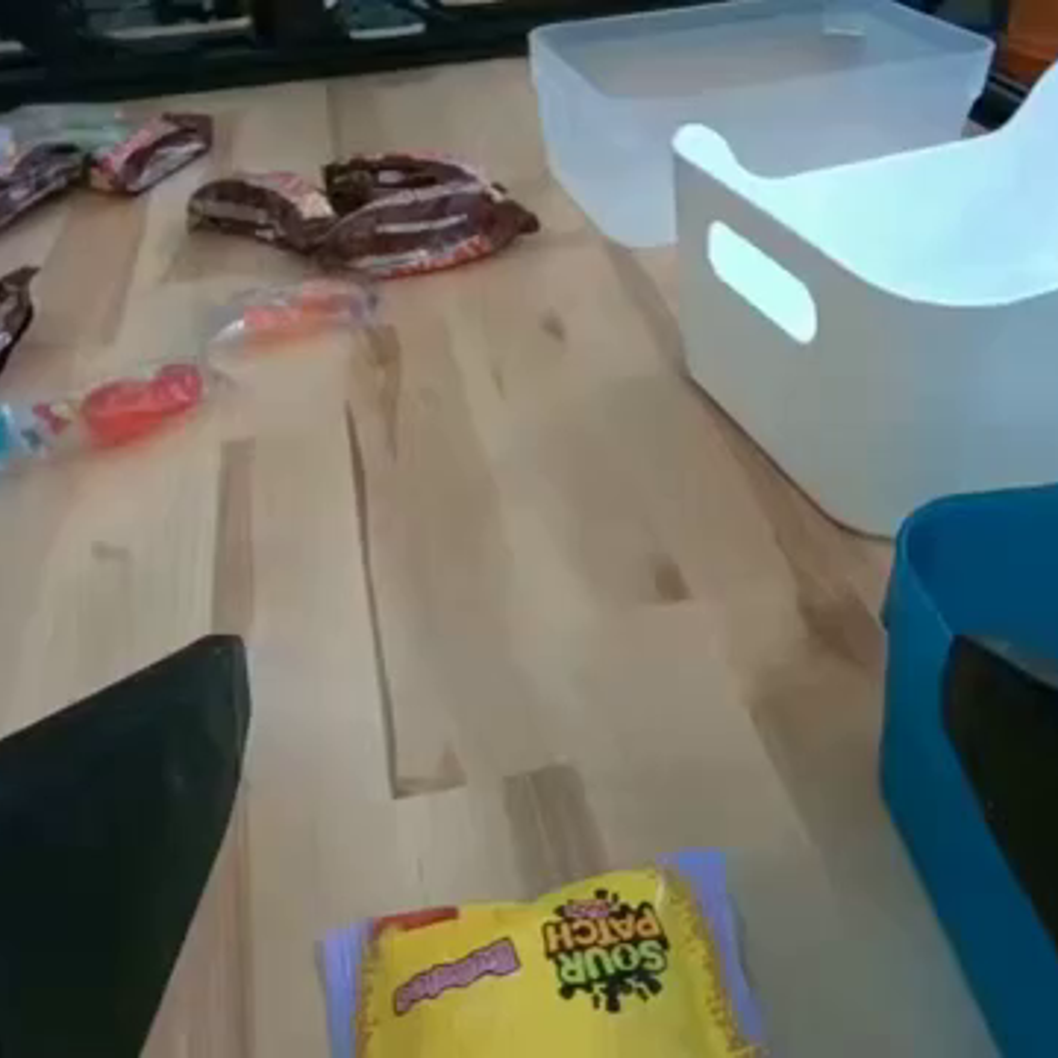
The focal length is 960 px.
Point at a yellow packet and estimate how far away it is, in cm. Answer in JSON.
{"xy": [592, 971], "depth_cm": 17.5}
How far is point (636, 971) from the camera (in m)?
0.17
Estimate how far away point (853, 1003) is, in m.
0.17
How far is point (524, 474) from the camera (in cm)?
28.3
